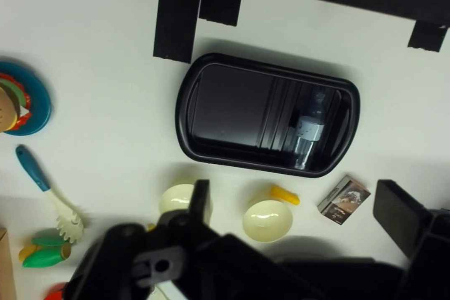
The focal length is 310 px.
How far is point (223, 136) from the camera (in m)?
0.447
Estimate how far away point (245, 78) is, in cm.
40.8
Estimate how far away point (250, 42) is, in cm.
40.1
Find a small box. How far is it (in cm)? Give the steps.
Pixel: (343, 199)
Opposite edges: (327, 218), (359, 182)
Size in pixels = sqrt((359 - 327)**2 + (218 - 182)**2) = 48 px
Actual size ~ 7.9 cm
Distance from the camera = focal length * actual size / size in pixels = 310 * 7.9 / 48 = 51.0 cm
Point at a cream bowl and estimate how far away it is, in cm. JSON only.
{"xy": [268, 221], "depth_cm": 50.5}
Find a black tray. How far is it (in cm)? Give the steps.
Pixel: (231, 108)
Opposite edges: (176, 100), (354, 136)
Size in pixels = sqrt((354 - 176)**2 + (136 - 100)**2) = 182 px
Actual size ~ 24.8 cm
Distance from the camera = focal length * actual size / size in pixels = 310 * 24.8 / 182 = 42.2 cm
